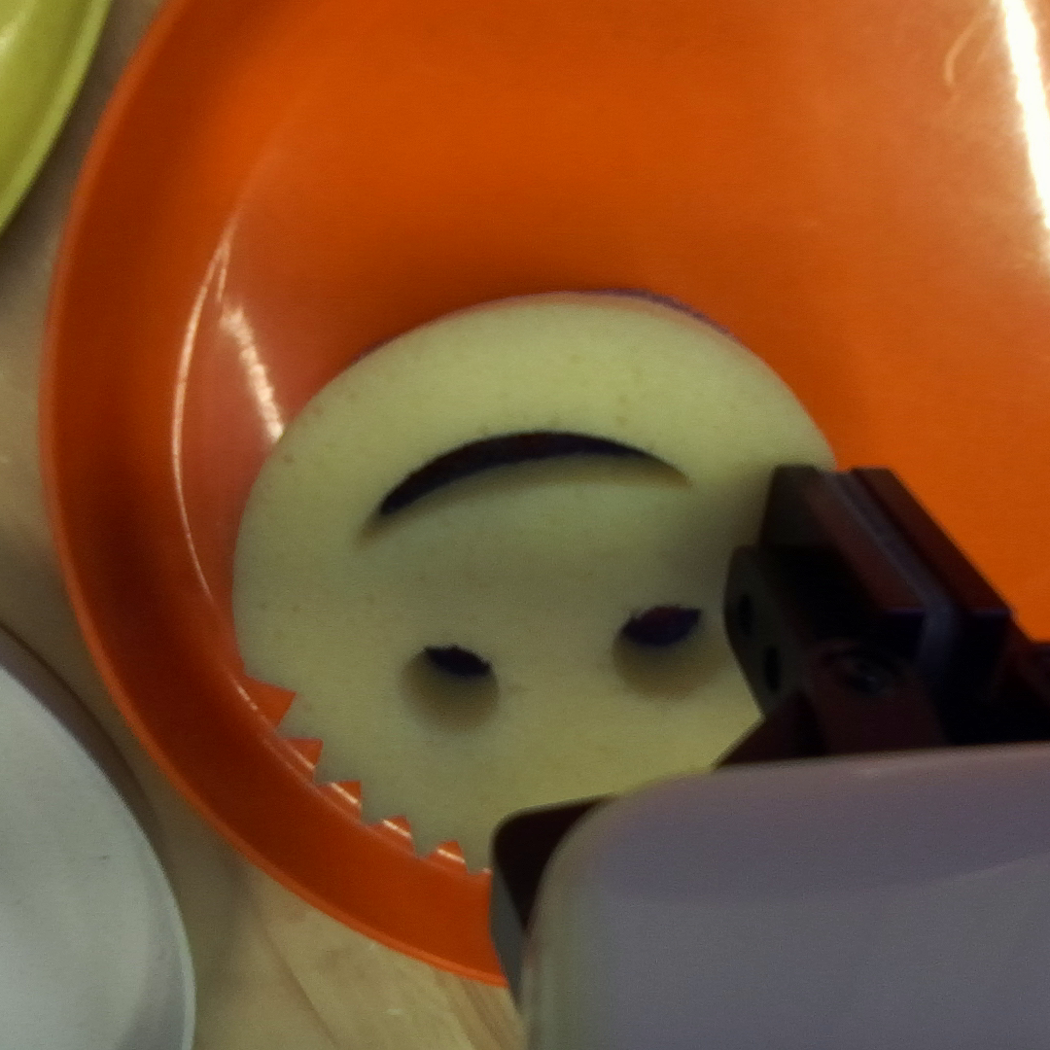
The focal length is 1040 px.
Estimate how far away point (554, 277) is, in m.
0.189
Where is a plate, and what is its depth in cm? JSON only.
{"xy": [571, 156], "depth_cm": 17.9}
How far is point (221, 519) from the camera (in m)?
0.212
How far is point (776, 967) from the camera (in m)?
0.066
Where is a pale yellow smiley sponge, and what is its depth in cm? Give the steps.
Position in the image: (514, 400)
Edges: (264, 680), (821, 434)
Apparent span = √((821 − 264)² + (680 − 434)²) = 609 px
Actual span ≈ 9.6 cm
Distance = focal length × actual span / apparent span = 1040 × 9.6 / 609 = 16.4 cm
